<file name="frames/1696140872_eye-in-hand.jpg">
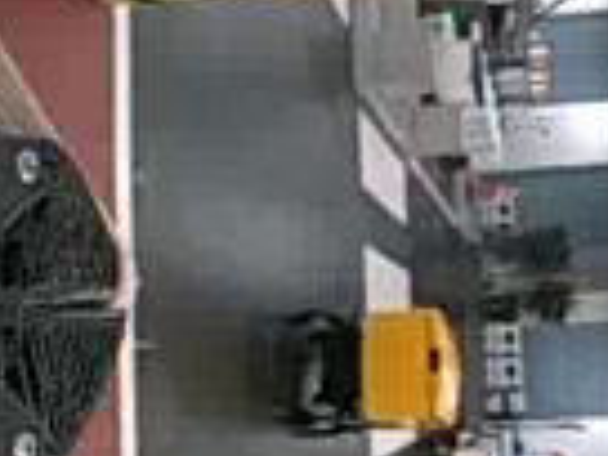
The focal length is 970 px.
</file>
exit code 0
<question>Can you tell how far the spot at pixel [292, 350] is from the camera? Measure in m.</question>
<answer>Roughly 4.70 meters.</answer>
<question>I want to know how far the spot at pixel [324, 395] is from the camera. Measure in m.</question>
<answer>Depth: 4.69 meters.</answer>
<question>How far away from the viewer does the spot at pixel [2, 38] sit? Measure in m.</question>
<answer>Estimated at 2.47 meters.</answer>
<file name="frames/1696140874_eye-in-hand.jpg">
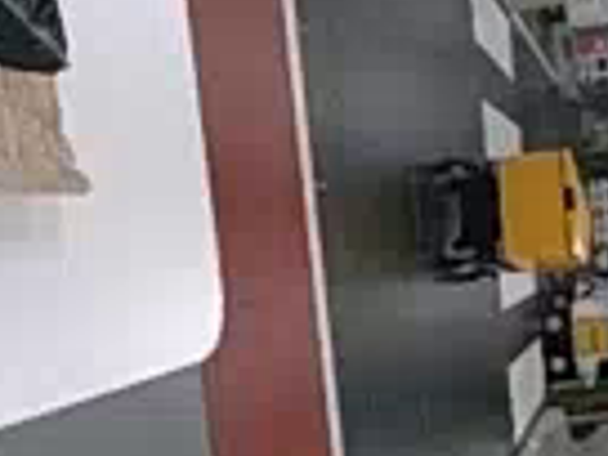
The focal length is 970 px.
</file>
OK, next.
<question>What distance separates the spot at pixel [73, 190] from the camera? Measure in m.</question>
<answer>The spot at pixel [73, 190] sits about 0.45 meters away.</answer>
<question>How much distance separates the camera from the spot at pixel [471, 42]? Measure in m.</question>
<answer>Around 6.48 meters.</answer>
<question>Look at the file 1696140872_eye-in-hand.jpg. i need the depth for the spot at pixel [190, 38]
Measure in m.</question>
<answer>Close to 3.67 meters.</answer>
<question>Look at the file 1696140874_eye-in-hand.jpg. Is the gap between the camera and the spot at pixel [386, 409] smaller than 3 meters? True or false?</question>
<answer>False.</answer>
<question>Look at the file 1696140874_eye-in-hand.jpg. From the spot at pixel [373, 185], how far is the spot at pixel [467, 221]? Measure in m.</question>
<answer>About 1.09 meters, straight-line.</answer>
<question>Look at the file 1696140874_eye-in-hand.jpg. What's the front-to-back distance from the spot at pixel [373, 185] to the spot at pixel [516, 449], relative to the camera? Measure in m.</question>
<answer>It's 2.52 meters deeper.</answer>
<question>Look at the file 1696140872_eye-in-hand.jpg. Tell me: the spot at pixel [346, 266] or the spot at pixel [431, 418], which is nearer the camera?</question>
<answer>The closer one is the spot at pixel [431, 418].</answer>
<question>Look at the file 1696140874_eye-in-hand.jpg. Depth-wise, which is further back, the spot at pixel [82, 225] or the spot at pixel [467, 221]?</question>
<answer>The spot at pixel [467, 221], by depth.</answer>
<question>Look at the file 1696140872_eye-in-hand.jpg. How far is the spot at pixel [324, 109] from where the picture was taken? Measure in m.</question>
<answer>The depth is 5.74 meters.</answer>
